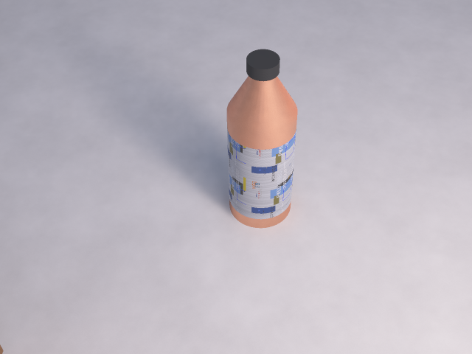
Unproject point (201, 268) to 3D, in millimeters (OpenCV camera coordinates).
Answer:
(-35, 93, 663)

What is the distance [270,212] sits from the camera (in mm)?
681

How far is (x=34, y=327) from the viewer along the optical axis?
619 millimetres

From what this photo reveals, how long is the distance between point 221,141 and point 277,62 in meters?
0.230

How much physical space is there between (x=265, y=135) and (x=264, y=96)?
0.036 metres

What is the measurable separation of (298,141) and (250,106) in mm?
206

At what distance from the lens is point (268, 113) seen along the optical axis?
1.944 feet

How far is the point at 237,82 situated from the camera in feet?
2.848

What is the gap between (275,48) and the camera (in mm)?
920

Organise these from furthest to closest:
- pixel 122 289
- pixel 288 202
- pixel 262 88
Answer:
pixel 288 202, pixel 122 289, pixel 262 88

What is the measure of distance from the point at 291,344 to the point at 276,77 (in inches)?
9.64

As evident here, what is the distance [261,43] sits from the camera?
3.045 feet

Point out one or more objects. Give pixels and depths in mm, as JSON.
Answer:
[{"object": "bottle", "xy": [261, 144], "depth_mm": 608}]

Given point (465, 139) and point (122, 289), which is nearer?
point (122, 289)

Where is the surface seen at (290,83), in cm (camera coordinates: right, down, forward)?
(7.2, -12.4, 86.6)

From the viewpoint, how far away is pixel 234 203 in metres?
0.690

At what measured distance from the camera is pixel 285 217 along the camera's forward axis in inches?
27.73

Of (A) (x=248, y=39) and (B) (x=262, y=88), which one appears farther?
(A) (x=248, y=39)
